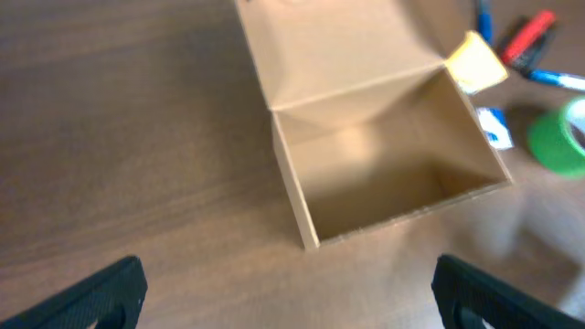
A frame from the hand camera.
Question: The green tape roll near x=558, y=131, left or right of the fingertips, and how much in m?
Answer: Right by 0.319 metres.

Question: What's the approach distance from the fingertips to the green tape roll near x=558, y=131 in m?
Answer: 0.266 metres.

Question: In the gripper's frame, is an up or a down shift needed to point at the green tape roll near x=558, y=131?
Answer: Down.

